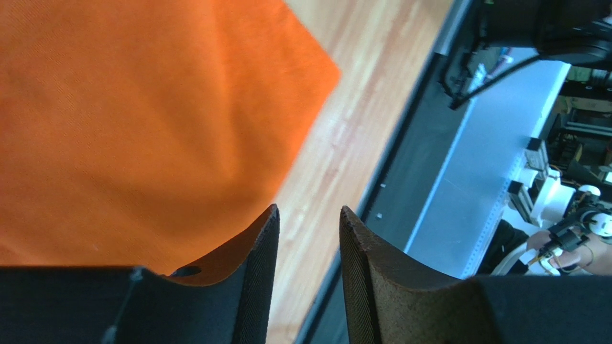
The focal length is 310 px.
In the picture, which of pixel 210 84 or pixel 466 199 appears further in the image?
pixel 466 199

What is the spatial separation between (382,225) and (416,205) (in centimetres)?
7.1

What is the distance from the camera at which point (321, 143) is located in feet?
0.847

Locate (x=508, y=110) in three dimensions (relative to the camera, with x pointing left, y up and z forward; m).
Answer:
(-0.349, 0.115, 0.544)

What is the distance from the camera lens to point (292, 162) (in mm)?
242

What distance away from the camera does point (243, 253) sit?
89mm

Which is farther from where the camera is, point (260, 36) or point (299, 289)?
point (299, 289)

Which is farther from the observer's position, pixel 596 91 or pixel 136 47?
pixel 596 91

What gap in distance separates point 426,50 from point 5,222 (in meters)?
0.348

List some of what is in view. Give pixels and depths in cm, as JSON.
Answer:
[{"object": "orange cloth", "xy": [143, 122], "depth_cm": 15.8}]

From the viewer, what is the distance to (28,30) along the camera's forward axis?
120 millimetres

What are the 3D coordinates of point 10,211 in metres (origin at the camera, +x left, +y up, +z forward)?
(0.130, -0.016, 0.134)

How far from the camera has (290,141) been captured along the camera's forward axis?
0.235 meters

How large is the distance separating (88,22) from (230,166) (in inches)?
4.12

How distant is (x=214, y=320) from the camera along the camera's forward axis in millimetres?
53

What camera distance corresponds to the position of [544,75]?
631 mm

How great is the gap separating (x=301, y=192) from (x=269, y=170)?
0.137ft

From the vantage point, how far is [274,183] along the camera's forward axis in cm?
23.7
